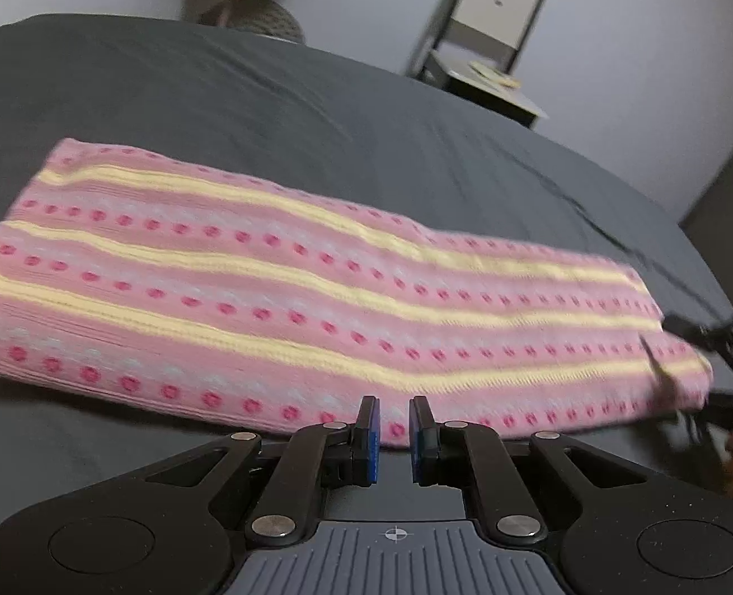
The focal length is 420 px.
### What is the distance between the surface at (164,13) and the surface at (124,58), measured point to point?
109.7 cm.

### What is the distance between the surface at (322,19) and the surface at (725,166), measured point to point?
253.2 cm.

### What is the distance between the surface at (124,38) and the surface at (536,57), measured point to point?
171.5 cm.

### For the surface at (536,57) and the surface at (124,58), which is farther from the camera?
The surface at (536,57).

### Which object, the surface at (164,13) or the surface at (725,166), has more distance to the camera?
The surface at (725,166).

